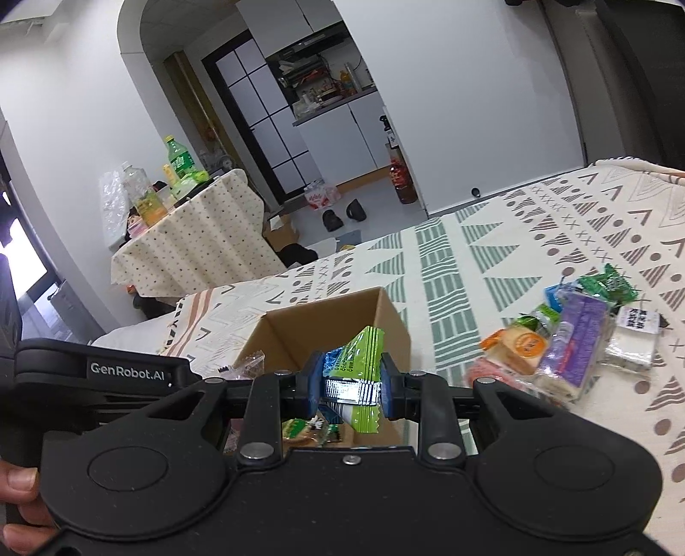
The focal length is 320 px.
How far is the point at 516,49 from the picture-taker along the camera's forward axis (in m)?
1.01

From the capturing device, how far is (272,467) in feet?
0.17

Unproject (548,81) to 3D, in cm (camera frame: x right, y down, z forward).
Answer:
(92.7, -94.0, 106.8)

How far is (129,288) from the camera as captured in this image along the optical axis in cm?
145.0

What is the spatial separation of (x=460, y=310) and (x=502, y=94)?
4.291ft

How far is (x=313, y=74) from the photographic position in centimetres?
252.5

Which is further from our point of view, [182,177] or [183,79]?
[183,79]

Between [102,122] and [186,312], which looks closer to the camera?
[186,312]

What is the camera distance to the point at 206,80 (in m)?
2.64

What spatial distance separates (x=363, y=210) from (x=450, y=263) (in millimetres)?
1757

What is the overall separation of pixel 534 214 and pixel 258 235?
0.81 metres

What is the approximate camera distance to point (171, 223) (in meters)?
0.80

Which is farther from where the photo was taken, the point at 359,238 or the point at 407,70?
the point at 359,238

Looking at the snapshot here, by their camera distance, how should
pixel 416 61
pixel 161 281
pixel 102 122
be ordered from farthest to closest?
pixel 102 122 > pixel 416 61 > pixel 161 281

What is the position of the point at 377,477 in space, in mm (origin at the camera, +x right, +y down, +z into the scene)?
(5, 36, 50)

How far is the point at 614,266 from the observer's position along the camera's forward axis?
292mm

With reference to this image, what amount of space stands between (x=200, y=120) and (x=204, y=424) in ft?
11.81

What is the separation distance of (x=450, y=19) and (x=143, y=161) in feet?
5.80

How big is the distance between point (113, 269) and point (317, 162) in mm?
2088

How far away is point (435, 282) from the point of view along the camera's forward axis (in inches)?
17.54

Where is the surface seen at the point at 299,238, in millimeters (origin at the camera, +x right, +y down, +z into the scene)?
(-374, -306, 2283)

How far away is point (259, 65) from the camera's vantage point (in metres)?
2.56

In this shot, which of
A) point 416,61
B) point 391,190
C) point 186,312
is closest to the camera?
point 186,312
